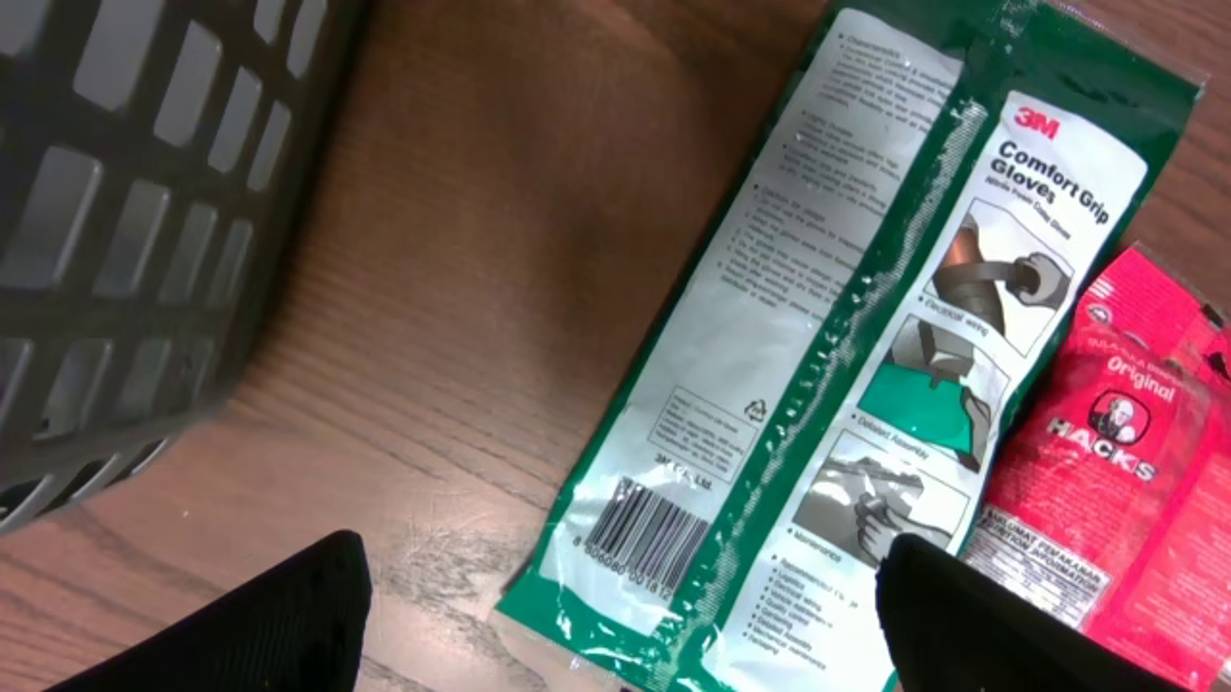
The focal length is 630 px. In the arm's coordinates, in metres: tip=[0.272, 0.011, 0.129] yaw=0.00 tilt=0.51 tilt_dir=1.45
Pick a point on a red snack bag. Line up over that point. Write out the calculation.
Red snack bag: pixel (1101, 539)
Going straight down, the gripper lands at: (591, 457)
Gap right in the picture ≈ 0.172 m
Gap up in the picture ≈ -0.025 m
Picture right, in the arm's axes = (cos(yaw), sin(yaw)) = (cos(0.00), sin(0.00)) = (1.000, 0.000)
Picture up, in the arm's axes = (-sin(yaw), cos(yaw)) = (0.000, 1.000)
Move = gap right × picture right + gap up × picture up = 0.172 × (1.000, 0.000) + (-0.025) × (0.000, 1.000) = (0.172, -0.025) m
Goal = tip + move = (0.272, 0.011) + (0.172, -0.025) = (0.444, -0.014) m
Distance to move = √(0.172² + (-0.025)²) = 0.174 m
Already lined up (within 0.02 m)? 0.174 ≥ 0.02, so no
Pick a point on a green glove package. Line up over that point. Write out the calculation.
Green glove package: pixel (976, 125)
Going straight down, the gripper lands at: (591, 457)
Gap right in the picture ≈ 0.139 m
Gap up in the picture ≈ 0.122 m
Picture right, in the arm's axes = (cos(yaw), sin(yaw)) = (cos(0.00), sin(0.00)) = (1.000, 0.000)
Picture up, in the arm's axes = (-sin(yaw), cos(yaw)) = (0.000, 1.000)
Move = gap right × picture right + gap up × picture up = 0.139 × (1.000, 0.000) + 0.122 × (0.000, 1.000) = (0.139, 0.122) m
Goal = tip + move = (0.272, 0.011) + (0.139, 0.122) = (0.411, 0.133) m
Distance to move = √(0.139² + 0.122²) = 0.185 m
Already lined up (within 0.02 m)? 0.185 ≥ 0.02, so no
